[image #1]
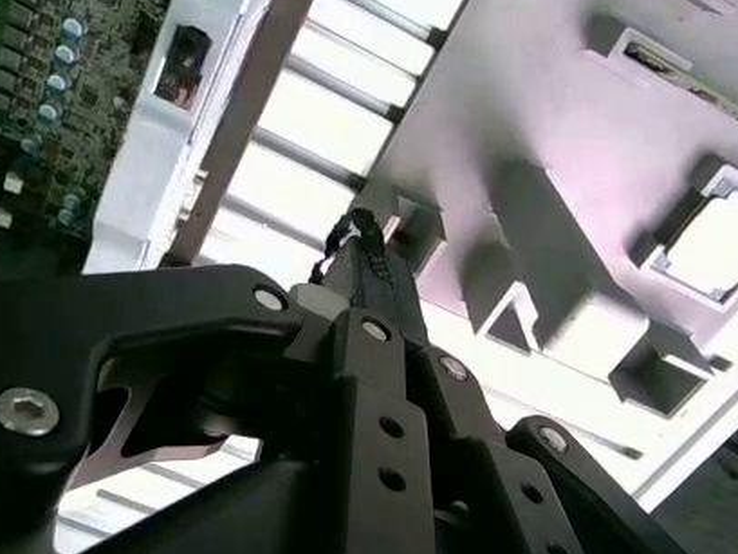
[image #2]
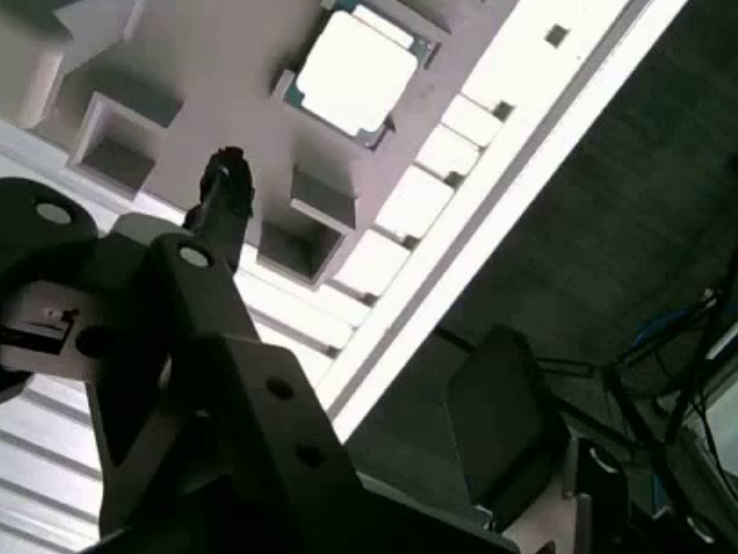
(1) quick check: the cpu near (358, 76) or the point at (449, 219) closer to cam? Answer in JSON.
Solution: {"estimate": "cpu near (358, 76)"}
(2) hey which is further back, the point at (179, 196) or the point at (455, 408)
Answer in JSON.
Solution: {"estimate": "point at (179, 196)"}
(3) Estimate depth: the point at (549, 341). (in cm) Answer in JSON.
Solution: {"estimate_cm": 129.3}
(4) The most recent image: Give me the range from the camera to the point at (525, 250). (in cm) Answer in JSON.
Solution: {"estimate_cm": 120.2}
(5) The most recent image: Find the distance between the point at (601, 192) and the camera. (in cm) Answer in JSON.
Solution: {"estimate_cm": 116.2}
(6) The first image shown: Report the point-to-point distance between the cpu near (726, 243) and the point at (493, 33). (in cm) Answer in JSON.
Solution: {"estimate_cm": 15.8}
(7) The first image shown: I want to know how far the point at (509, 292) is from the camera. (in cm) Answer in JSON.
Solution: {"estimate_cm": 35.6}
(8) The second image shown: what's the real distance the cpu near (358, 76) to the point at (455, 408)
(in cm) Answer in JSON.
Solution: {"estimate_cm": 10.9}
